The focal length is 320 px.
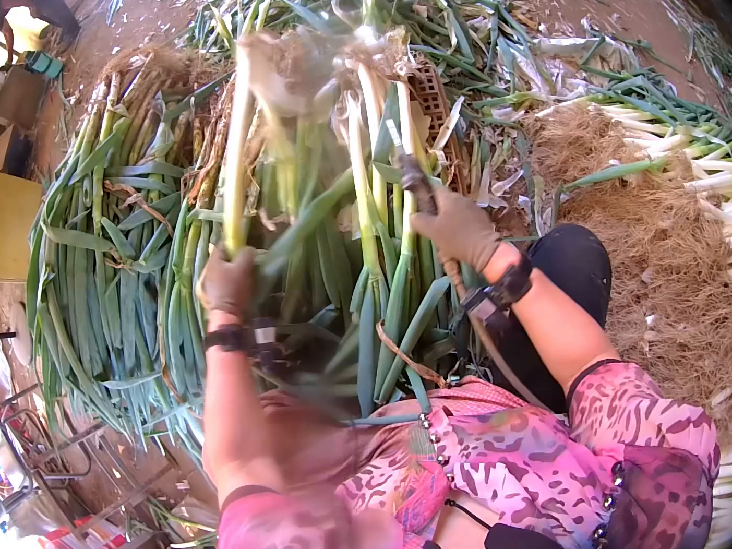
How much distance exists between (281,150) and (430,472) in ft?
1.853

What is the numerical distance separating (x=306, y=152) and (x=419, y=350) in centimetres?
46.3

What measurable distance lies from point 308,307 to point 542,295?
44.1 cm

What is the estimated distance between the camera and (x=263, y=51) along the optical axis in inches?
18.93

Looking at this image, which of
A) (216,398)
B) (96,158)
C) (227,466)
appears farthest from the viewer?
(96,158)

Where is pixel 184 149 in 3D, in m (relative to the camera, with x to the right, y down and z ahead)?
(-0.449, -0.319, 0.668)

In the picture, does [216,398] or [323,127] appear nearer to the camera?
[216,398]

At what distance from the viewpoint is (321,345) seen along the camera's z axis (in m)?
0.729

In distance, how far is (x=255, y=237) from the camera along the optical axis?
639mm

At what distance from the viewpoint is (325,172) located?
0.611 metres

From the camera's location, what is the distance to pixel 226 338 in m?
0.375

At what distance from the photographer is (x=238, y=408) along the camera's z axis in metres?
0.348

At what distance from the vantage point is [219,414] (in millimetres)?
338

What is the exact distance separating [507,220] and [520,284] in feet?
1.892

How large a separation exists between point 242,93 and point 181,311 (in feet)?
1.371

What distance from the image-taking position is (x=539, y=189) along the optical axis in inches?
34.08

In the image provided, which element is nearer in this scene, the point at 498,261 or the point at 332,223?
the point at 498,261

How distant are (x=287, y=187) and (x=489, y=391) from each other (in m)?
0.499

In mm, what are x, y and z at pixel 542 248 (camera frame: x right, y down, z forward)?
(280, -40, 453)

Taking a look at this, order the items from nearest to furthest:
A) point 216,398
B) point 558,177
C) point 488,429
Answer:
point 488,429
point 216,398
point 558,177

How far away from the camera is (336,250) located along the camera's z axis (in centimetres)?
60.8

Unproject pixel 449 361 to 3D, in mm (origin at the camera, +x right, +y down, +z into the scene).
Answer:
(183, 185, 662)

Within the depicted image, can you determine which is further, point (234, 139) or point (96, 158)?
point (96, 158)
